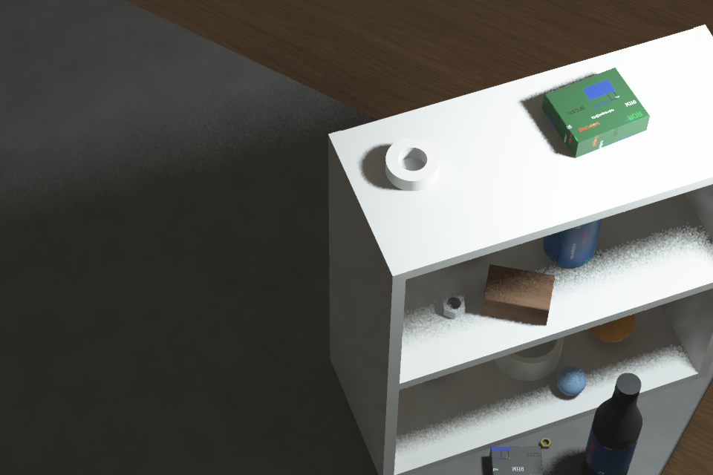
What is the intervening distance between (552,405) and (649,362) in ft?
0.494

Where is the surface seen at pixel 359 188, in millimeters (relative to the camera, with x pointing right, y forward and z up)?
(4, 1902, 53)

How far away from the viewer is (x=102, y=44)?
2671 millimetres

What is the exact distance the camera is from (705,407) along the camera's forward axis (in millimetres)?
3109

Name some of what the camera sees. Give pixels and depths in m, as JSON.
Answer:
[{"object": "box", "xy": [595, 112], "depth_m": 1.929}, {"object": "block", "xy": [518, 295], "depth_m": 2.074}]

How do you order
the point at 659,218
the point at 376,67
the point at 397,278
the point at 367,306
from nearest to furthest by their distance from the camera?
1. the point at 397,278
2. the point at 367,306
3. the point at 659,218
4. the point at 376,67

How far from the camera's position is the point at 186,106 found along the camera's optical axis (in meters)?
2.605

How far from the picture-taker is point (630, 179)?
1.913m

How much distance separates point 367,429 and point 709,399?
1.069m

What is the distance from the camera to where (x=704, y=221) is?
2.169 m

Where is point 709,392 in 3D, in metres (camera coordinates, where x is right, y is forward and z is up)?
(0.637, 3.126, -0.281)

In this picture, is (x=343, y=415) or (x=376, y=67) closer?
(x=343, y=415)

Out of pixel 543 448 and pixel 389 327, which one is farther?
pixel 543 448

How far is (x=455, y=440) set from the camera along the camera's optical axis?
228.0 cm

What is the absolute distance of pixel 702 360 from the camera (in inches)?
91.00

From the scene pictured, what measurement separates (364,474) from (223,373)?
0.242 m

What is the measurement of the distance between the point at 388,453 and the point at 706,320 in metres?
0.453

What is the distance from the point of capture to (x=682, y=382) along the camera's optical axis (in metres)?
2.346
